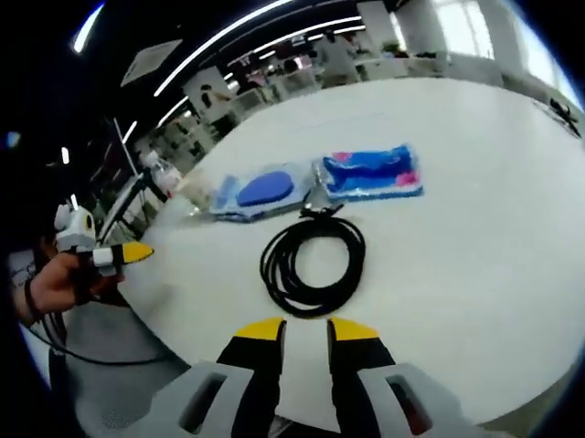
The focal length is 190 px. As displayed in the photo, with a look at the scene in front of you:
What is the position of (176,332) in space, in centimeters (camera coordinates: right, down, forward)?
(-17.6, 14.9, 20.1)

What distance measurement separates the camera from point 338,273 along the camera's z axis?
0.606 feet

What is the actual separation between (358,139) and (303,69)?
245.7cm

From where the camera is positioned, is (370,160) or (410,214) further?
(370,160)

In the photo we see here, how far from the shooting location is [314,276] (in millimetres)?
193

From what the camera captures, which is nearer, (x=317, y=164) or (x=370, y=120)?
(x=317, y=164)

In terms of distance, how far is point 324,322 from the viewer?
0.515 ft

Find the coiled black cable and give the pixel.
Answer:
[312, 265]

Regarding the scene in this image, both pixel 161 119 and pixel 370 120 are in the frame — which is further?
pixel 161 119

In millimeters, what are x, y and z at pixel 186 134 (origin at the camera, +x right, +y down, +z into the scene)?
(-2725, -2200, 3580)

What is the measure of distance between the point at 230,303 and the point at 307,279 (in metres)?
0.098

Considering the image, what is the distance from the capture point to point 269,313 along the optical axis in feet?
0.597

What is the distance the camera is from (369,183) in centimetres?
24.1

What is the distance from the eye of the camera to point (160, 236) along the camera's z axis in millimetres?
419

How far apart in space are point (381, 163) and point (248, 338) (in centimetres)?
24.7

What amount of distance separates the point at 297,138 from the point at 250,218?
0.910 ft

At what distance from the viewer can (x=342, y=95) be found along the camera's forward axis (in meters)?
0.640

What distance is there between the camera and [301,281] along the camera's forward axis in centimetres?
18.4
